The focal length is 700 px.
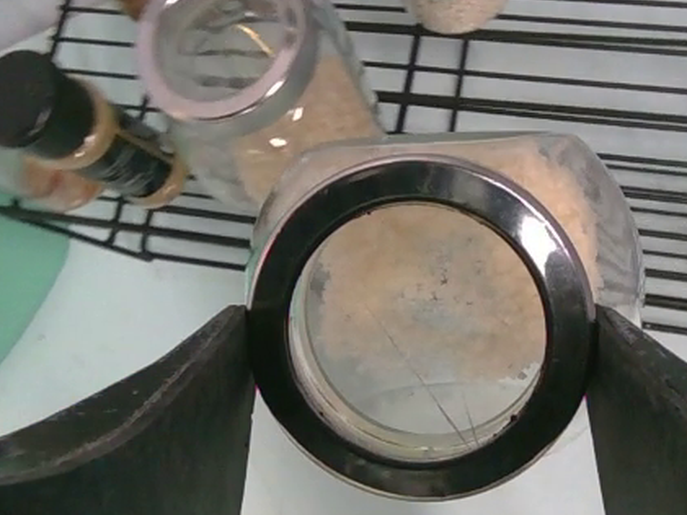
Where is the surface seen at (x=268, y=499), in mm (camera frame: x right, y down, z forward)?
(-49, 163, 484)

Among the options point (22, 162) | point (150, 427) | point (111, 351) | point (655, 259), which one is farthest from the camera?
point (111, 351)

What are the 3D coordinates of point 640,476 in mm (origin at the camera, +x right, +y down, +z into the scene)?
(44, 33, 100)

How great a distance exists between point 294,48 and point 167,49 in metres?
0.051

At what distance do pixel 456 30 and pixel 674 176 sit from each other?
197 mm

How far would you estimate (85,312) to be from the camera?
0.549 m

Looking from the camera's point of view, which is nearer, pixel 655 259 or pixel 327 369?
pixel 327 369

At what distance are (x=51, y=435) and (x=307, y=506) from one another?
416 millimetres

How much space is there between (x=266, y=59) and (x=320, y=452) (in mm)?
169

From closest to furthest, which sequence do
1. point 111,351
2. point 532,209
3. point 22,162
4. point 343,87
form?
point 532,209, point 343,87, point 22,162, point 111,351

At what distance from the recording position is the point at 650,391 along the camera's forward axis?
95mm

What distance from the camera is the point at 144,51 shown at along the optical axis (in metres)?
0.269

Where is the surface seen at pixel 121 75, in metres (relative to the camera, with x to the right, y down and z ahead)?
(-0.171, -0.143, 0.568)

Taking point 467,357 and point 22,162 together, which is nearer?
point 467,357

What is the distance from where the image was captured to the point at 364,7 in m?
0.508

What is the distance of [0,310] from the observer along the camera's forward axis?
520 millimetres

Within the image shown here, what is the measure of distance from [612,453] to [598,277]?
0.142 ft

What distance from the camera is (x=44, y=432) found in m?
0.087

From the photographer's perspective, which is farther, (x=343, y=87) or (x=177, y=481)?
(x=343, y=87)

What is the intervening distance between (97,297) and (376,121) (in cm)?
31.7

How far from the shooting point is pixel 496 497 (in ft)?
1.444

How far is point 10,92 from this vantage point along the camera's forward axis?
0.286 meters

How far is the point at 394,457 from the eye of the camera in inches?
5.45
